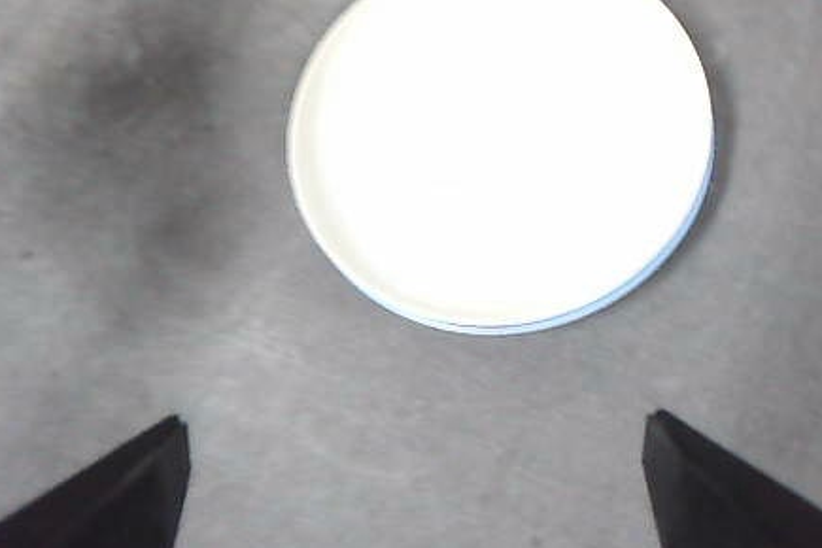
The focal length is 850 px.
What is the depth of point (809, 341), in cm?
37.3
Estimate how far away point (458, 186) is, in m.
0.428
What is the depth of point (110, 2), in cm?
53.3
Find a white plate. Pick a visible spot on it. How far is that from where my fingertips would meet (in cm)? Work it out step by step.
Where the fingertips would meet: pixel (422, 442), depth ~ 12.3 cm
White plate: pixel (499, 135), depth ~ 43.5 cm
Forward = object depth - fingertip depth = 43.5 - 12.3 = 31.2 cm
Right of the fingertips ~ 4.2 cm
Down from the fingertips ~ -8.2 cm
Distance = sqrt(forward**2 + right**2 + down**2) = sqrt(31.2**2 + 4.2**2 + (-8.2)**2) = 32.5 cm
